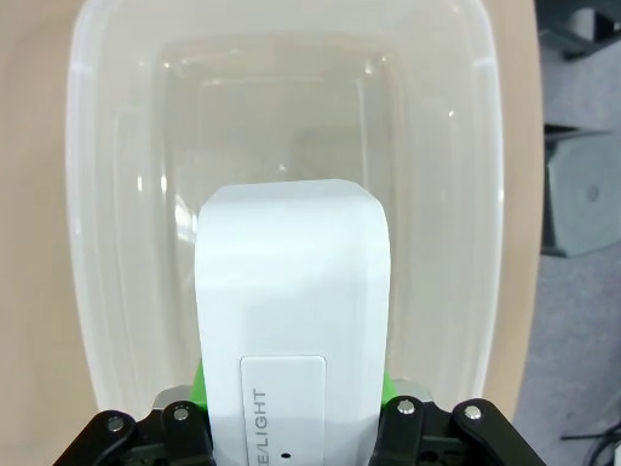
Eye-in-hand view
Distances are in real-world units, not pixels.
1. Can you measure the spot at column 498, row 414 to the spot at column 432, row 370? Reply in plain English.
I'd say 7.4 in.
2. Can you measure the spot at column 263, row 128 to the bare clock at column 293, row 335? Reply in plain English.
I'd say 8.5 in.
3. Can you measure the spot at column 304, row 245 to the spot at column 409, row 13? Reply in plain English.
I'd say 6.8 in.
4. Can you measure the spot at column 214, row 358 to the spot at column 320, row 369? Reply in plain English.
I'd say 1.0 in.
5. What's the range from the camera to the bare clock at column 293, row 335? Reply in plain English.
3.8 in from the camera.
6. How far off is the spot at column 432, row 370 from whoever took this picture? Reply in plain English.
10.9 in from the camera.
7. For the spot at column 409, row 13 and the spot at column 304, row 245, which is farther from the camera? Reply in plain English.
That's the spot at column 409, row 13.
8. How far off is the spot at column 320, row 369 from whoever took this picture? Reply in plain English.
Depth: 3.9 in.
